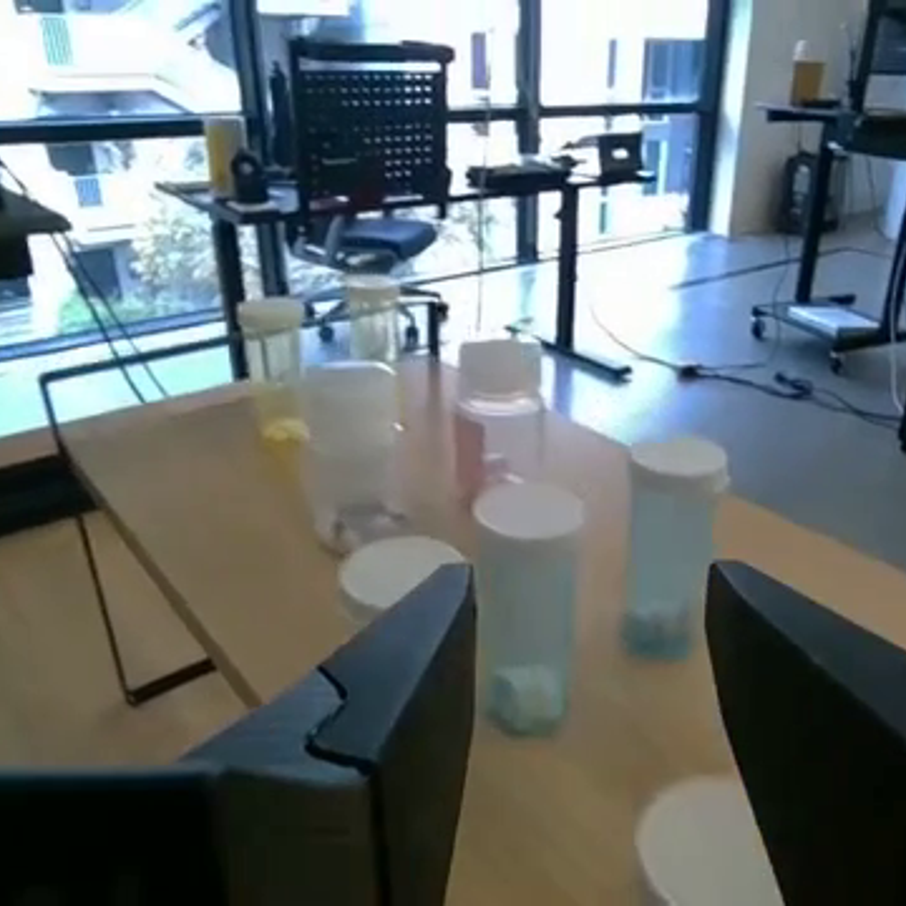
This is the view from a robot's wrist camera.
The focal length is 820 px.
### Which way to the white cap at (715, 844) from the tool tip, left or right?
right

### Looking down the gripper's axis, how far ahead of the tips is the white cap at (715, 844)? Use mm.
45mm

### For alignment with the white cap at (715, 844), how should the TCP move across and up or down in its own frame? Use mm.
right 32mm, down 92mm

